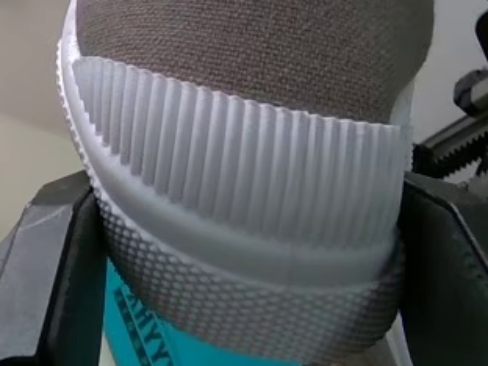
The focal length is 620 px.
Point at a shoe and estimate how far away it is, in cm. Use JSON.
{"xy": [246, 39], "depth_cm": 7.4}
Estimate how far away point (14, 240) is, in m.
0.07
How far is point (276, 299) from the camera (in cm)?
7.6
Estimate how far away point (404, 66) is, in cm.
7.9
